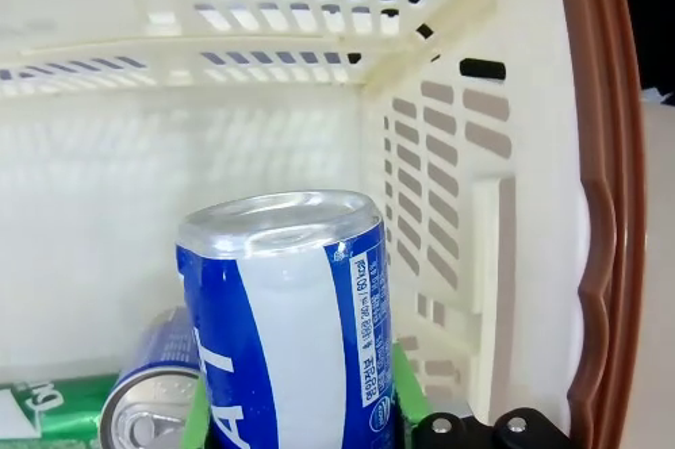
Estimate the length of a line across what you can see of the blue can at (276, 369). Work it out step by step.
True size ≈ 4.4 cm
Endpoints: (203, 376), (391, 359)
Size in the image = sqrt((391 - 203)^2 + (376 - 359)^2) = 189 px
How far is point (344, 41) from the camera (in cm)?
19.5
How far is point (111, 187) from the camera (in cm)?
26.9
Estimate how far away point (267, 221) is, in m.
0.106
